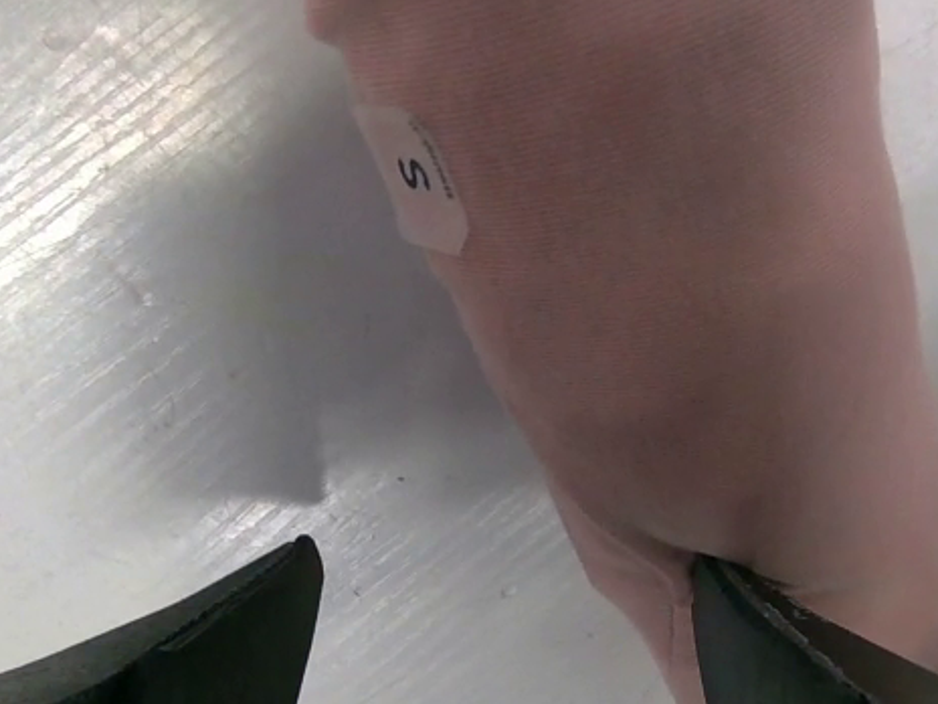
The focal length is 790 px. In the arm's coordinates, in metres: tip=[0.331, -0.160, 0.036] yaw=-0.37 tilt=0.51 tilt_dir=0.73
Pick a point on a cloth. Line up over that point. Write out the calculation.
Cloth: at (680, 282)
Where the gripper would land: (478, 501)
Offset right in the image: about 0.015 m
Offset up in the image: about 0.059 m
Image right, in the arm's axes = (cos(yaw), sin(yaw)) = (cos(-0.37), sin(-0.37)) = (0.932, -0.362)
Image up, in the arm's axes = (-sin(yaw), cos(yaw)) = (0.362, 0.932)
Move = offset right * image right + offset up * image up = 0.015 * (0.932, -0.362) + 0.059 * (0.362, 0.932) = (0.035, 0.050) m
New position = tip + move = (0.331, -0.160) + (0.035, 0.050) = (0.366, -0.110) m
Distance to move = sqrt(0.035^2 + 0.050^2) = 0.061 m
Lined up before the move (within 0.02 m)? 0.061 >= 0.02, so no
